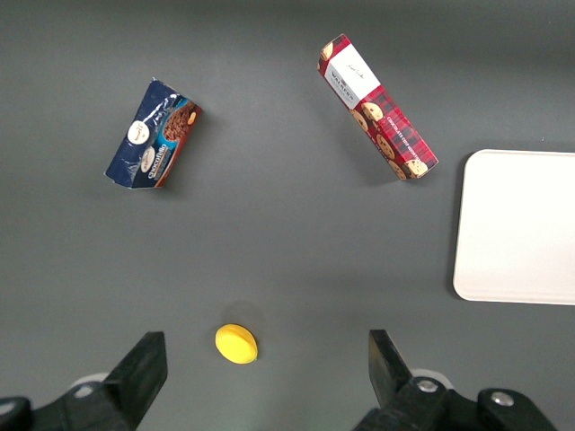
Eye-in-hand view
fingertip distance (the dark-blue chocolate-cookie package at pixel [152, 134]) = 16 in
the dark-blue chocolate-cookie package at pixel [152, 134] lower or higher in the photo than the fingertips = higher
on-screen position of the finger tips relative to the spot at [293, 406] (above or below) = above
